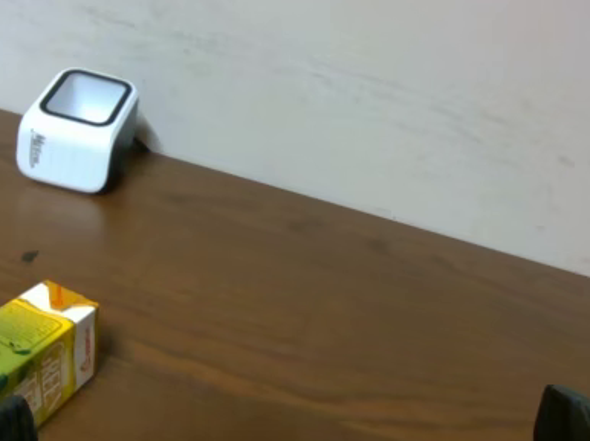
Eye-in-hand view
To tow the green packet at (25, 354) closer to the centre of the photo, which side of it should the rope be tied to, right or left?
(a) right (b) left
(a)
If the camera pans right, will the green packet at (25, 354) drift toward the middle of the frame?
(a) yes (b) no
(b)
